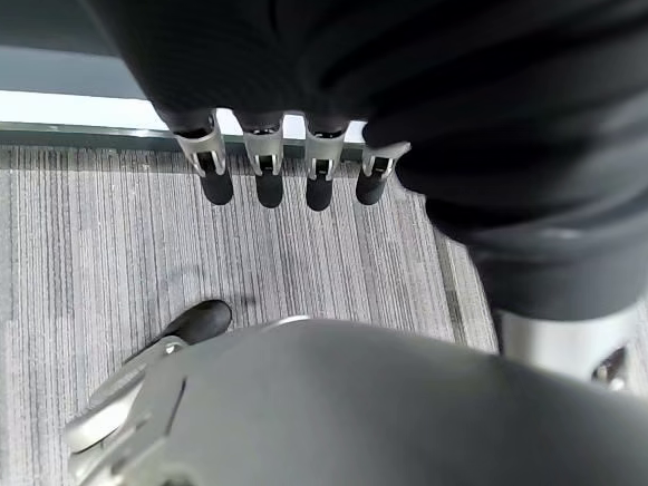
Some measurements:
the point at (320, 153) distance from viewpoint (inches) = 5.4
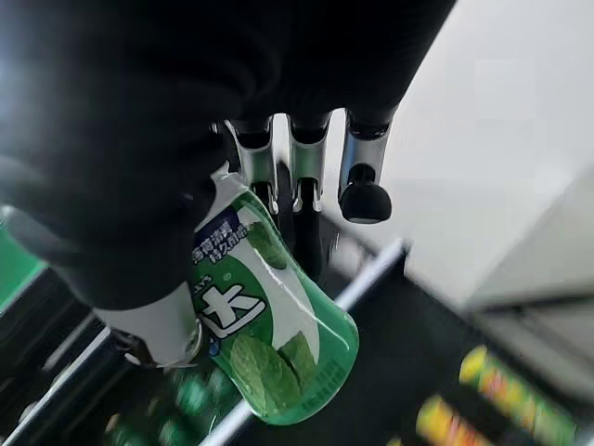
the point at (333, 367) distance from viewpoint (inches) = 4.4
